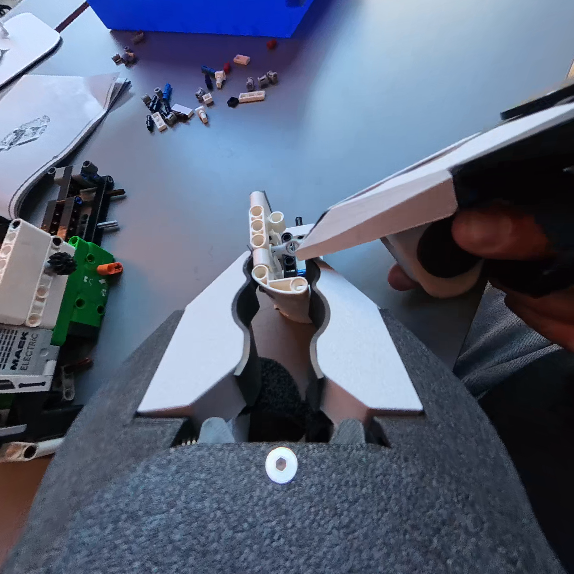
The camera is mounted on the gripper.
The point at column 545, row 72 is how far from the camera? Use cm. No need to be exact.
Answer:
It's 19 cm away.
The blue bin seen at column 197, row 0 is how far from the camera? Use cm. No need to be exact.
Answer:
It's 26 cm away.
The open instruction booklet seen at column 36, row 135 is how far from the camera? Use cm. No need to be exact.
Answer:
It's 27 cm away.
